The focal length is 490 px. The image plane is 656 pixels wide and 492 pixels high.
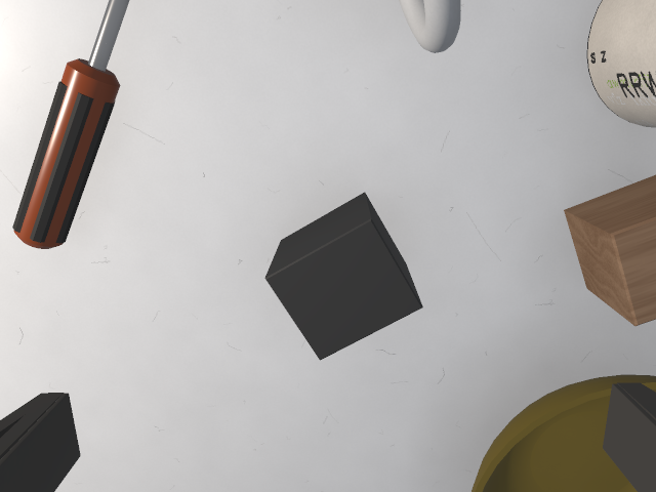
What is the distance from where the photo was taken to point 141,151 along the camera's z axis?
8.21 inches

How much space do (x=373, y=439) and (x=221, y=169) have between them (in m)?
0.154

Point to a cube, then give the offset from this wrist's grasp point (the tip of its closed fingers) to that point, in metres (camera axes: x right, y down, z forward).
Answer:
(619, 248), offset (0.103, -0.031, 0.085)

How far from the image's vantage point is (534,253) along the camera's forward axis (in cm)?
21.7

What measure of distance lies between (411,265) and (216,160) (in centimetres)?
9.8

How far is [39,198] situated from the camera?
195 mm

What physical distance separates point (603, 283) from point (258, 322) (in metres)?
0.151

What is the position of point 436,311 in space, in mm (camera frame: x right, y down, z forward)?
(51, 30, 227)

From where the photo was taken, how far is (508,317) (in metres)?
0.227

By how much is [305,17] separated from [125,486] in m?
0.252

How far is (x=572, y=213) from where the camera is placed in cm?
20.3

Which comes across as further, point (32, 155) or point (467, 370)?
point (467, 370)

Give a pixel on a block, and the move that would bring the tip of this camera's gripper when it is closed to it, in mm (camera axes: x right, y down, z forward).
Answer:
[342,278], offset (3, -21, 81)

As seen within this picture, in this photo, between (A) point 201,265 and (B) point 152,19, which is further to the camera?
(A) point 201,265

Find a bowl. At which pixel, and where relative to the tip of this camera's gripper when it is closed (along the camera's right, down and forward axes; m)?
(558,443), offset (0.113, 0.066, 0.152)

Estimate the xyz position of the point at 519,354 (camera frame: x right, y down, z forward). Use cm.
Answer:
(9.1, 5.2, 23.2)

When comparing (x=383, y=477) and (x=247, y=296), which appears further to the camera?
(x=383, y=477)

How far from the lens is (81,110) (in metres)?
0.184

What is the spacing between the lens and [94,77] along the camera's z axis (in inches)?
7.17

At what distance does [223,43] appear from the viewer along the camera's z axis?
195mm

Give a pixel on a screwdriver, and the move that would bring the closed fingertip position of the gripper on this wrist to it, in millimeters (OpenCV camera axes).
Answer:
(70, 140), offset (-102, -73, 98)
